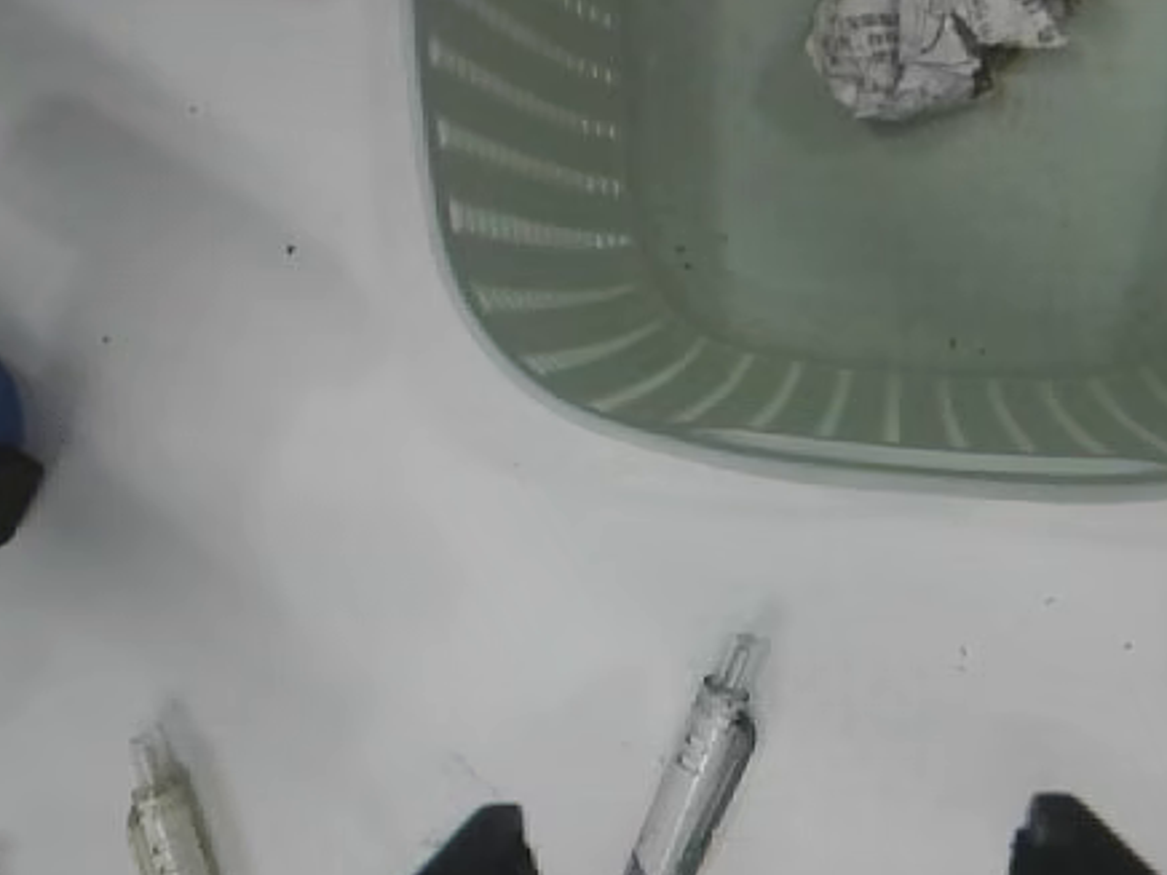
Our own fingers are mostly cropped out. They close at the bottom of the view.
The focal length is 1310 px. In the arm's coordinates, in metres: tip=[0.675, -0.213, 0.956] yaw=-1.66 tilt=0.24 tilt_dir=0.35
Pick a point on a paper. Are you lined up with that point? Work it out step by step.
Paper: at (906, 44)
Spot straight below the gripper: (828, 526)
Gap right in the image ≈ 0.014 m
Gap up in the image ≈ 0.094 m
Image right, in the arm's axes = (cos(yaw), sin(yaw)) = (cos(-1.66), sin(-1.66)) = (-0.089, -0.996)
Image up, in the arm's axes = (-sin(yaw), cos(yaw)) = (0.996, -0.089)
Move = gap right · image right + gap up · image up = 0.014 · (-0.089, -0.996) + 0.094 · (0.996, -0.089) = (0.092, -0.022) m
Target = tip + move = (0.675, -0.213) + (0.092, -0.022) = (0.767, -0.235) m
Distance to move = √(0.092² + (-0.022)²) = 0.095 m
Lined up (within 0.02 m)? 0.095 ≥ 0.02, so no
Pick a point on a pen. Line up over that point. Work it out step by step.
Pen: at (167, 828)
Spot straight below the gripper: (828, 526)
Gap right in the image ≈ -0.145 m
Gap up in the image ≈ -0.067 m
Image right, in the arm's axes = (cos(yaw), sin(yaw)) = (cos(-1.66), sin(-1.66)) = (-0.089, -0.996)
Image up, in the arm's axes = (-sin(yaw), cos(yaw)) = (0.996, -0.089)
Move = gap right · image right + gap up · image up = -0.145 · (-0.089, -0.996) + (-0.067) · (0.996, -0.089) = (-0.054, 0.150) m
Target = tip + move = (0.675, -0.213) + (-0.054, 0.150) = (0.621, -0.063) m
Distance to move = √((-0.054)² + 0.150²) = 0.159 m
Already lined up (within 0.02 m)? 0.159 ≥ 0.02, so no
